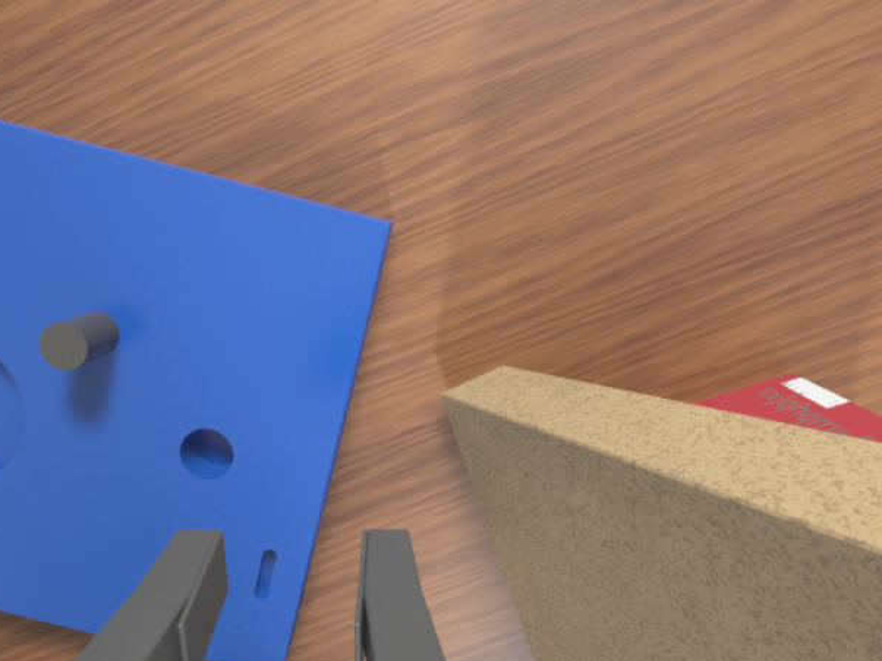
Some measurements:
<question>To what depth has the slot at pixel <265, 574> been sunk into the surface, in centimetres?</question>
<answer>~0.6 cm</answer>
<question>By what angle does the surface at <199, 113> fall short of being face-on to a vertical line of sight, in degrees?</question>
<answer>~0 deg</answer>
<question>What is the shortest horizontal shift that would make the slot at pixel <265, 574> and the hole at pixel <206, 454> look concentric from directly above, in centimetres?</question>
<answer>~4.3 cm</answer>
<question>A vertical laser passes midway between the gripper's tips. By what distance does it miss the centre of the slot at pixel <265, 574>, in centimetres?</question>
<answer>~5.2 cm</answer>
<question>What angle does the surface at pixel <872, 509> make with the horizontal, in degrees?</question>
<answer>~90 deg</answer>
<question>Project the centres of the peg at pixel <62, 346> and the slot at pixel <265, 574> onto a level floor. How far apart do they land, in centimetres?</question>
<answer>~8.9 cm</answer>
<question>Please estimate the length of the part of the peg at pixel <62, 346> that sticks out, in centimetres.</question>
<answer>~1.9 cm</answer>
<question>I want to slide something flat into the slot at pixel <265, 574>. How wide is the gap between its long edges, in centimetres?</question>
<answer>~0.4 cm</answer>
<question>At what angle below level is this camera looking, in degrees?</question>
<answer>~79 deg</answer>
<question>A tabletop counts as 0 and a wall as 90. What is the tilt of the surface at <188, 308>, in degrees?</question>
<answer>~0 deg</answer>
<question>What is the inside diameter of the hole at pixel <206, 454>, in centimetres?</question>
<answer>~1.6 cm</answer>
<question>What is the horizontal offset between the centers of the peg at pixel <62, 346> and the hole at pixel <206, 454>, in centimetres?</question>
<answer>~4.7 cm</answer>
